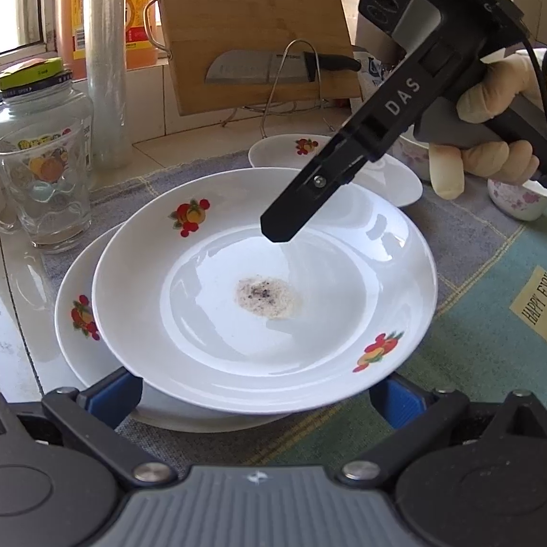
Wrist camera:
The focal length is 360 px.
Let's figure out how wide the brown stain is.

about 3.2 centimeters

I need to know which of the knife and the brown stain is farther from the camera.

the knife

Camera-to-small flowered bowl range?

about 34.8 centimeters

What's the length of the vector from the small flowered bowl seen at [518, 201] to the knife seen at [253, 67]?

about 38.5 centimeters

